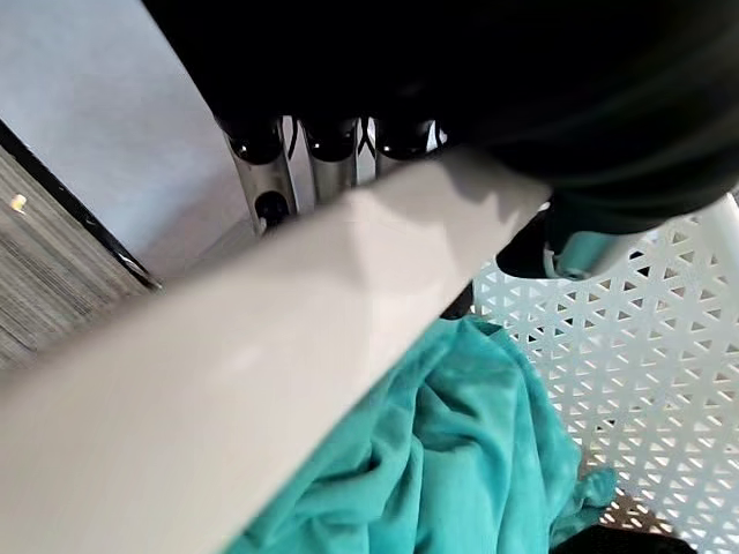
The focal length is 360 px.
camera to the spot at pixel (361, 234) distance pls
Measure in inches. 2.5 inches
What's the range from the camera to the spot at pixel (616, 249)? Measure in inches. 3.2 inches
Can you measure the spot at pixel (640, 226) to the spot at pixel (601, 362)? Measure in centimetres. 19.6 centimetres
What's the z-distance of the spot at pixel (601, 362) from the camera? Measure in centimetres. 23.4 centimetres
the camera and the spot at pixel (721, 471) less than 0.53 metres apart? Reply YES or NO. YES
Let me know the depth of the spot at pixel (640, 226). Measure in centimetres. 7.0 centimetres
